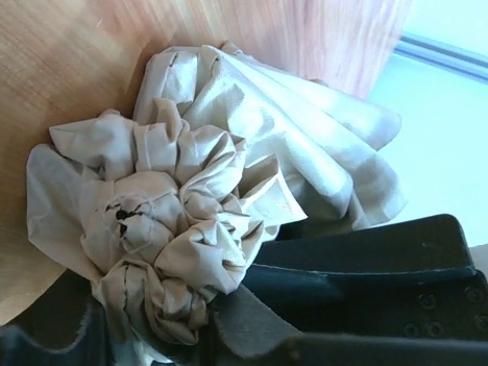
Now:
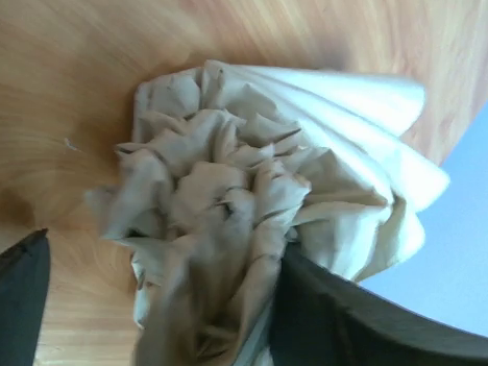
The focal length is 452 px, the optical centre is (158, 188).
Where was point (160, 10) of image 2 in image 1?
[80, 32]
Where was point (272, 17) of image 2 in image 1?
[201, 42]
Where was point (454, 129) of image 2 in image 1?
hidden
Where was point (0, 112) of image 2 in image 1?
out of view
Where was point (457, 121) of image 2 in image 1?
hidden
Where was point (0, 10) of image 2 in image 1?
out of view
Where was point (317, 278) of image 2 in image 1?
on the gripper
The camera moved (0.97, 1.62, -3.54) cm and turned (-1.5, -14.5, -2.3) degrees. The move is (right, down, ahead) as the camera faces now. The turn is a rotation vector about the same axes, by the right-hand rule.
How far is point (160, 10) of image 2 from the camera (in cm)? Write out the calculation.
Match in image 1: (80, 32)
Lens distortion: small
With the camera's turn undone = (80, 32) rotated by (1.5, 14.5, 2.3) degrees = (202, 19)
Shift in x = 202 − 160 = 42 px
Pixels from centre = 202 − 158 = 44 px
Depth = (focal length × move right − pixels from centre × move ahead) / shift = (452 × 0.97 − 44 × (-3.54)) / 42 = (438.44 − (-155.76)) / 42 = 594.2 / 42 = 14.1 cm
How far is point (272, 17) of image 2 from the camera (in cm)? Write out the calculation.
Match in image 1: (201, 42)
Lens distortion: small
With the camera's turn undone = (201, 42) rotated by (1.5, 14.5, 2.3) degrees = (330, 24)
Shift in x = 330 − 272 = 58 px
Pixels from centre = 330 − 158 = 172 px
Depth = (focal length × move right − pixels from centre × move ahead) / shift = (452 × 0.97 − 172 × (-3.54)) / 58 = (438.44 − (-608.88)) / 58 = 1047.32 / 58 = 18.1 cm
